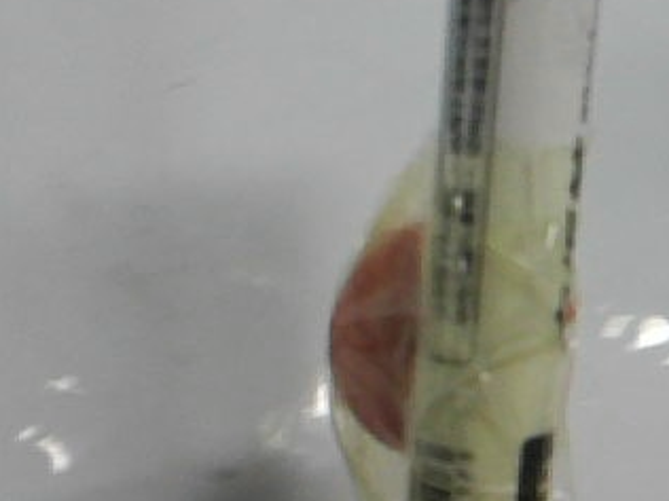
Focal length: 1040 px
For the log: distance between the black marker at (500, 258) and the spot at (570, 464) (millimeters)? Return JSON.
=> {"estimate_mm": 92}
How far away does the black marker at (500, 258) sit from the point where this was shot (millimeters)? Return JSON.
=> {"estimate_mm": 98}
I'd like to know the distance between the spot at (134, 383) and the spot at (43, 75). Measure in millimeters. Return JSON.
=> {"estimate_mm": 45}
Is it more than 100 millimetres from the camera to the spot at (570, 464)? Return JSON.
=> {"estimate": true}
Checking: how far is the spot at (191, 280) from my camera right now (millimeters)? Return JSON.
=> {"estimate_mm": 159}
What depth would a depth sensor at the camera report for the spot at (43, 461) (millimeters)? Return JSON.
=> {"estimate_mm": 150}
